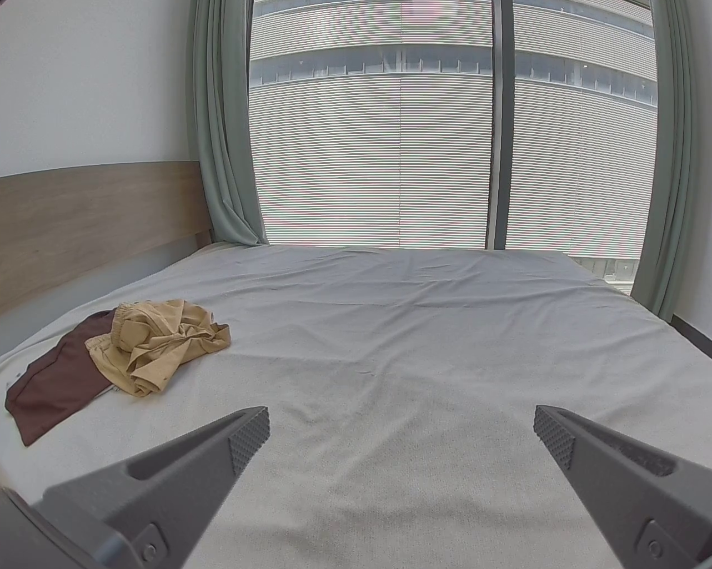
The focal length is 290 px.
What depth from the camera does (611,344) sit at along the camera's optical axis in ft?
1.699

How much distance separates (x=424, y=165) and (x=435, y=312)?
97.3cm

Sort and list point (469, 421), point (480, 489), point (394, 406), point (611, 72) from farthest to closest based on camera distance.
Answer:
point (611, 72)
point (394, 406)
point (469, 421)
point (480, 489)

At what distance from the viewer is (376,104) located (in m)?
1.336

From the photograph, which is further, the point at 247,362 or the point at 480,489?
the point at 247,362

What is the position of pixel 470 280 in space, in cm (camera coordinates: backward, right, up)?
(-96.7, 40.5, 1.1)

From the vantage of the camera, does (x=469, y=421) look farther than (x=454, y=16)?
No

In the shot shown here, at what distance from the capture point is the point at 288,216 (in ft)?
5.256

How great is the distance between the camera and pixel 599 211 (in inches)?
46.09

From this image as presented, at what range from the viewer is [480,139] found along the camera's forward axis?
1.313m

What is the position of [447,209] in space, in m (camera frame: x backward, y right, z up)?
(-1.471, 0.494, 0.409)

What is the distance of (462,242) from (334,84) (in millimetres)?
1114

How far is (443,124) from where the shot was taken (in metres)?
1.319

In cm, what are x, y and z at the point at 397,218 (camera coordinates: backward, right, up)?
(-152.9, 22.2, 35.6)

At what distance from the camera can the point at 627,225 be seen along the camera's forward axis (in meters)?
1.142

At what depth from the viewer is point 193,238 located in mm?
1480

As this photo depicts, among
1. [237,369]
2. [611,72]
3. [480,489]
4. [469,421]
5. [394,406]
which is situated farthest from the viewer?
[611,72]

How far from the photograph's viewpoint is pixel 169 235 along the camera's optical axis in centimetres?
131.6

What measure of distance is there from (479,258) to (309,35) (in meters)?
1.502

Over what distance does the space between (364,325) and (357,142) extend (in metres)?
1.098

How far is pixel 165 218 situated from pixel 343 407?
1331 millimetres

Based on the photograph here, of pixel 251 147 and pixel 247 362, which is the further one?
pixel 251 147

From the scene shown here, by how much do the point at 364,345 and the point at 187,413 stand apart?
1.229 ft
